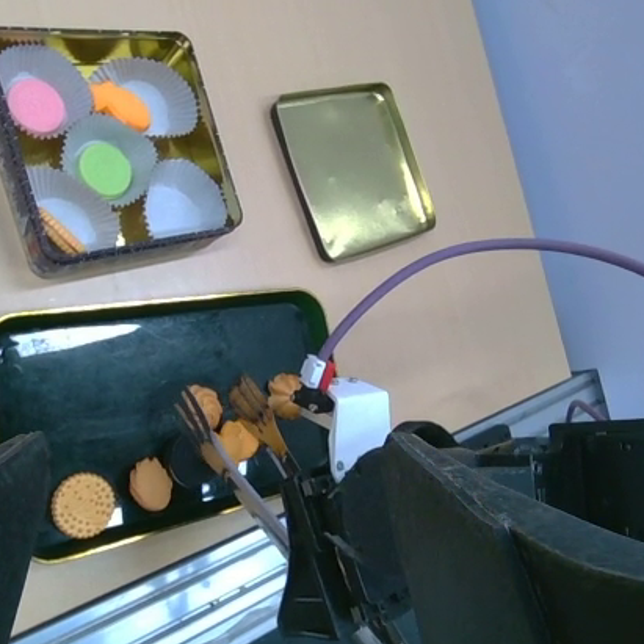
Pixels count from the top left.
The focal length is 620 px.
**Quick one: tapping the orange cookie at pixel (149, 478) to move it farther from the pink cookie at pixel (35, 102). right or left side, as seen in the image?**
Left

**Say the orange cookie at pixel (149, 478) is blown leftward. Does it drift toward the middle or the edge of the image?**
The edge

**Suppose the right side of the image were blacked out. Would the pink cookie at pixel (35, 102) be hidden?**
No

